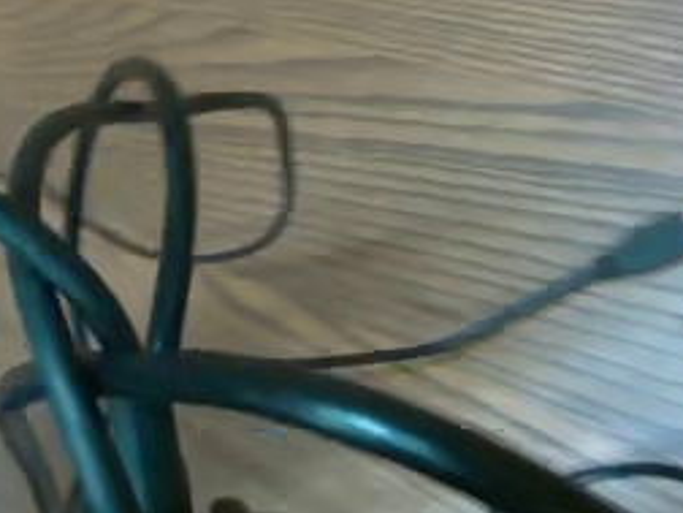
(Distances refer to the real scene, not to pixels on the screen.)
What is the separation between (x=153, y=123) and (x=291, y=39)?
0.088 metres

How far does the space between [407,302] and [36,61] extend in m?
0.279

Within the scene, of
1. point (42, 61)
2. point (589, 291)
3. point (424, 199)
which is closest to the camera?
point (589, 291)

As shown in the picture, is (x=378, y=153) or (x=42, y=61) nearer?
(x=378, y=153)

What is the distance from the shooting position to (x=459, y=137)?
39.1 cm

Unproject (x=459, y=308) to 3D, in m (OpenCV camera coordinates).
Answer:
(0.047, 0.021, 0.377)

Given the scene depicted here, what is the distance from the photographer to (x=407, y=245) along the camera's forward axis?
391 mm

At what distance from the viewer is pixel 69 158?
48.4 cm

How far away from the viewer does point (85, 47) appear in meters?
0.493

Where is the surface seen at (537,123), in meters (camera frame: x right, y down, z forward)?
(0.079, -0.055, 0.378)

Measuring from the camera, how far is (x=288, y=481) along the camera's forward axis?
392mm

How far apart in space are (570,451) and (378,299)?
97mm

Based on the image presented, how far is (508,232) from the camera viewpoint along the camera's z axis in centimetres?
37.4

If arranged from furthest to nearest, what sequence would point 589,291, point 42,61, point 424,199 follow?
point 42,61, point 424,199, point 589,291

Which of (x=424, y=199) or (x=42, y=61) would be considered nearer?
(x=424, y=199)

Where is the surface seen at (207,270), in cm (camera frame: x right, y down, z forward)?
(-6.7, 0.7, 43.0)

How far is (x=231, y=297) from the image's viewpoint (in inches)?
16.59

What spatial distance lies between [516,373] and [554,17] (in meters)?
0.148

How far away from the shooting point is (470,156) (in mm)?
387

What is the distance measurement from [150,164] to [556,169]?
0.675ft

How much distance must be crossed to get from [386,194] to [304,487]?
13.3 cm

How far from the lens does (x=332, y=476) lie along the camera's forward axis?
0.385 metres

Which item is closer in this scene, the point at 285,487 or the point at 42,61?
the point at 285,487
